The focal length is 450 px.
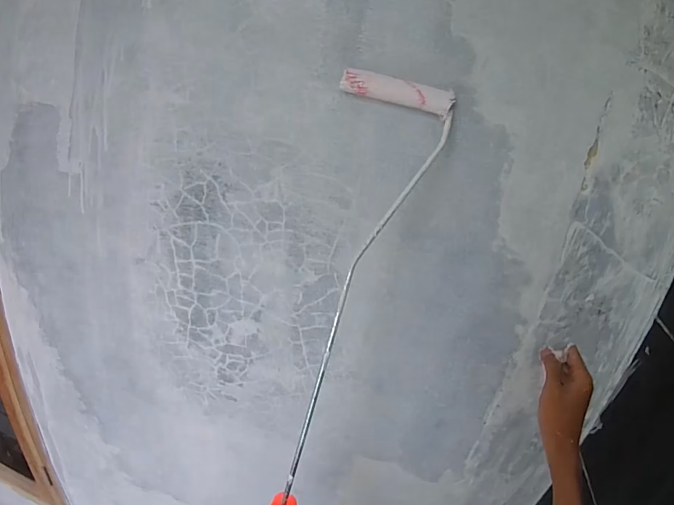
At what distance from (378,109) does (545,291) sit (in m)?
0.296

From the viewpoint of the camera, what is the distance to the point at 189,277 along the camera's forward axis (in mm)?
576

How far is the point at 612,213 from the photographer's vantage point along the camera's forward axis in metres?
0.461

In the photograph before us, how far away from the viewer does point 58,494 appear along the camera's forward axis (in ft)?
3.031

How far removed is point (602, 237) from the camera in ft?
1.556

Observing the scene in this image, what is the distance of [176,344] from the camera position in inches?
24.57

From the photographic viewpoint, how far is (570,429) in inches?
15.99

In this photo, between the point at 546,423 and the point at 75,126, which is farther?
the point at 75,126

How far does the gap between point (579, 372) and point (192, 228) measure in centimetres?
49.1

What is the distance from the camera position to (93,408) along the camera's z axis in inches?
28.50

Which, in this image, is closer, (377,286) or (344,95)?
(344,95)

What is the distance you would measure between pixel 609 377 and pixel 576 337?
99 mm

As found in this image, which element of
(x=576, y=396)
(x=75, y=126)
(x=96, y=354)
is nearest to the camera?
(x=576, y=396)

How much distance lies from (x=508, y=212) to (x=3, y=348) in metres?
0.945

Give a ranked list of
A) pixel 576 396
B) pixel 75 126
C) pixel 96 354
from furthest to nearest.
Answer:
pixel 96 354
pixel 75 126
pixel 576 396

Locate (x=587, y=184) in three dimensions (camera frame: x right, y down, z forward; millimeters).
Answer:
(289, -86, 456)

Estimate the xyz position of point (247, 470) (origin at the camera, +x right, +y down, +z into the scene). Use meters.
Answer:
(-0.159, 0.383, 0.712)

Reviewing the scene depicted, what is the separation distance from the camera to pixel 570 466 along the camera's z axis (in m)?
0.385

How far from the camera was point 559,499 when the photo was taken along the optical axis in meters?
0.381

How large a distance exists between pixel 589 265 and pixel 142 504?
1.013 metres

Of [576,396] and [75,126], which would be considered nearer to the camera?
[576,396]

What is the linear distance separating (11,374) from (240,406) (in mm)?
565

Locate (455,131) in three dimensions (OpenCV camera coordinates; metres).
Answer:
(0.127, -0.132, 0.457)
